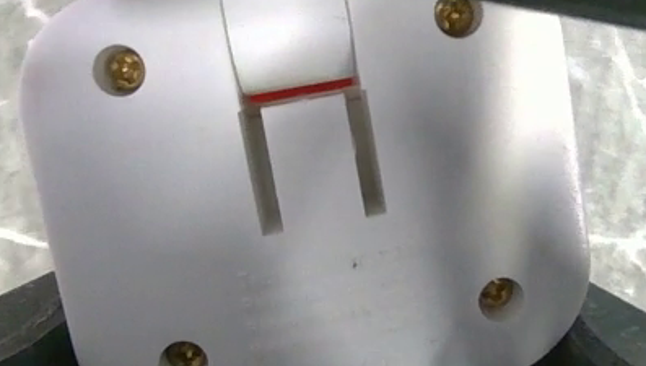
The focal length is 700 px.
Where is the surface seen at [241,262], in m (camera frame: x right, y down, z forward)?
(-0.009, 0.009, 0.083)

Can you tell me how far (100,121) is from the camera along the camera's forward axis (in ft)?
0.263

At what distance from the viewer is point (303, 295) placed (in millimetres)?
84

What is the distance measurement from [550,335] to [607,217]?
0.299m

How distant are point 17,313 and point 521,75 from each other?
0.231 ft

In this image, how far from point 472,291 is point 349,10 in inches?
1.45

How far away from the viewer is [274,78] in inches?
3.17

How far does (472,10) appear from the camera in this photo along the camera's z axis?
8.1 cm

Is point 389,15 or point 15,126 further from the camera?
point 15,126

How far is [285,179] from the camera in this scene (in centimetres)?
8.2

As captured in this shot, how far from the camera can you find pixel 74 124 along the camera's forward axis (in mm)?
80

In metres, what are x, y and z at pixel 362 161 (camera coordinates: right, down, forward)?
(0.005, -0.003, 0.083)

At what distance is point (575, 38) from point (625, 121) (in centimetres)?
5.3

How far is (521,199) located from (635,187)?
0.316 meters

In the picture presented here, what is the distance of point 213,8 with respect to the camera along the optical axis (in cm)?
8.0

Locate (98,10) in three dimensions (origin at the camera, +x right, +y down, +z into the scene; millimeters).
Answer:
(-25, -19, 80)

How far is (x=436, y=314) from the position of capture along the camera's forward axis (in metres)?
0.085

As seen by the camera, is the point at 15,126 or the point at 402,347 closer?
the point at 402,347

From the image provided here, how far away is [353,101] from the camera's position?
0.267ft
